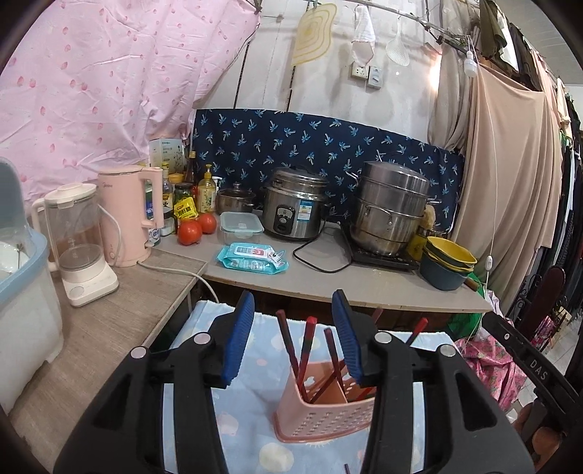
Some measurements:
I want to know how far the steel steamer pot located at column 390, row 208 is from the counter located at column 321, row 281. (Unit: cm) Roughly is fine.
roughly 34cm
How far off is the light blue spotted cloth located at column 251, row 368 from whoever took this picture? (Unit: cm) Roughly is fine.
roughly 34cm
how far behind the pink perforated utensil basket located at column 321, row 416, depth-wise, is the rice cooker located at column 295, row 212? (Unit: cm) Roughly is fine.
roughly 62cm
Need depth of the counter located at column 321, row 281 from the camera. (Unit: cm) Roughly is fine.
roughly 64cm
How far apart are the wipes pack located at column 251, row 259 and the rice cooker located at column 295, row 212 in real space, point to point? (Unit: cm) Roughly is fine.
roughly 27cm
how far is it the light blue spotted cloth located at column 251, row 368 to the pink perforated utensil basket located at column 321, row 416
(Unit: cm) Roughly is fine.
roughly 19cm
